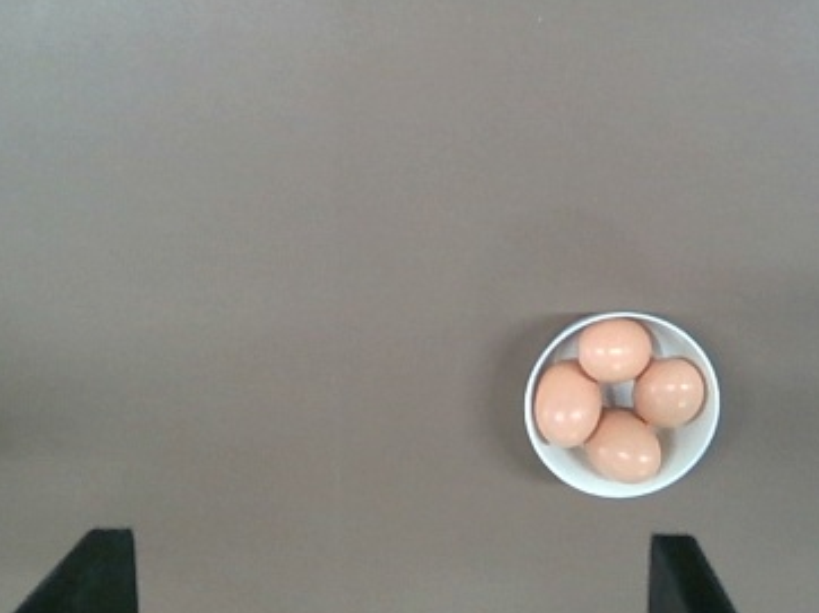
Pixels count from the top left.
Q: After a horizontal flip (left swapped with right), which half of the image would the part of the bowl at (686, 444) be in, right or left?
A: left
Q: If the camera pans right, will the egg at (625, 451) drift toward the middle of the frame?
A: yes
